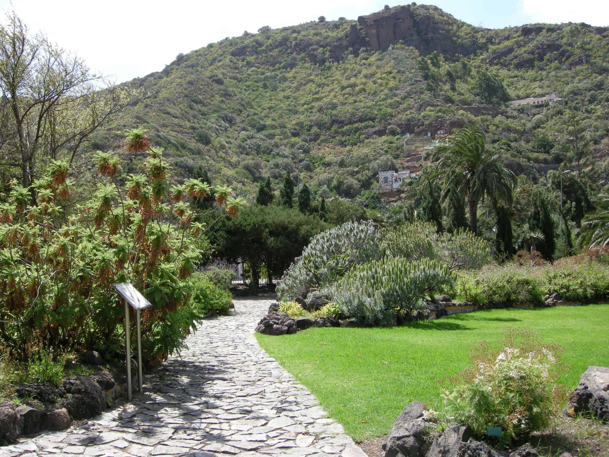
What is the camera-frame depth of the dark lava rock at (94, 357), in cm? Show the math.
Edge pixels: (84, 358), (101, 358)
Real size parallel to the image plane ≈ 25.4 cm
Size in the image = 101 − 84 = 17 px
Focal length ≈ 470 px
Depth = focal length × real size / size in the image = 470 × 25.4 / 17 = 702.2 cm
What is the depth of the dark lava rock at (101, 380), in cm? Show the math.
Edge pixels: (96, 372), (113, 387)
Real size parallel to the image plane ≈ 30.6 cm
Size in the image = √((113 − 96)² + (387 − 372)²) = 23 px
Depth = focal length × real size / size in the image = 470 × 30.6 / 23 = 625.3 cm
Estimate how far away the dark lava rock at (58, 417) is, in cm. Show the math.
Edge pixels: (43, 420), (71, 420)
Real size parallel to the image plane ≈ 30.9 cm
Size in the image = 71 − 43 = 28 px
Depth = focal length × real size / size in the image = 470 × 30.9 / 28 = 518.7 cm
